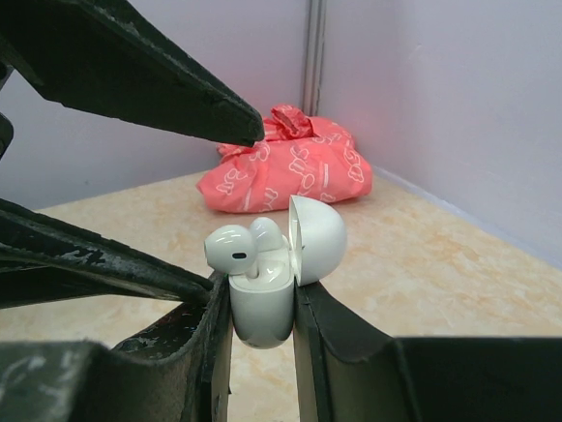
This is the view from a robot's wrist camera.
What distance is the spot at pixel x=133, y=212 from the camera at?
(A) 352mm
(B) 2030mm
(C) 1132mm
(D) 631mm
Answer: (D) 631mm
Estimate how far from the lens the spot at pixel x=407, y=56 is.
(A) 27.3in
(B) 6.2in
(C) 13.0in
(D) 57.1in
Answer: (A) 27.3in
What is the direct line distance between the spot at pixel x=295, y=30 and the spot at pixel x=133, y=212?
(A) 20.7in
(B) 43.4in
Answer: (A) 20.7in
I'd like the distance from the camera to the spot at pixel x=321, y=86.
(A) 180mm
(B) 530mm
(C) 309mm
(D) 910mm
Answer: (D) 910mm
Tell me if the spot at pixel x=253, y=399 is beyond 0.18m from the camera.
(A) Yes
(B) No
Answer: (A) Yes
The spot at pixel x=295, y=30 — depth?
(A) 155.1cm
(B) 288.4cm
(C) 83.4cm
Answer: (C) 83.4cm
